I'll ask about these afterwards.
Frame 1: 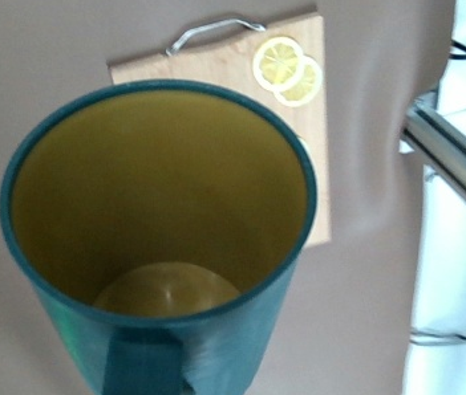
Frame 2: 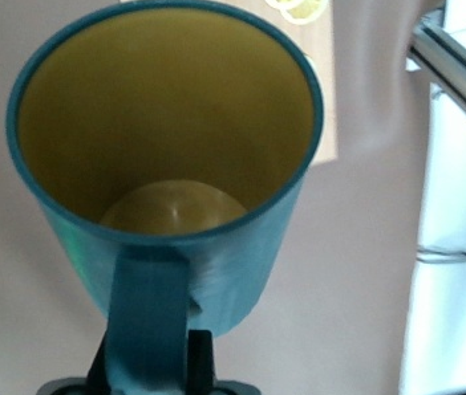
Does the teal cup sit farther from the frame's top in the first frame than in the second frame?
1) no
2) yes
2
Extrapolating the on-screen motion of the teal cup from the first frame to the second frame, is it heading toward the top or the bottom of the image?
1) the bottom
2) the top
2
